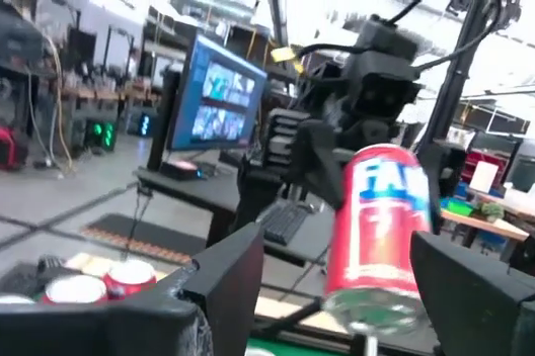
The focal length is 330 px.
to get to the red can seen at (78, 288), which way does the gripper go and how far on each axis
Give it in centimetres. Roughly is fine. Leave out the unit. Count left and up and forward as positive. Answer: 26, -18, 20
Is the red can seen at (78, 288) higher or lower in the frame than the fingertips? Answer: lower
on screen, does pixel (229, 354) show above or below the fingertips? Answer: below
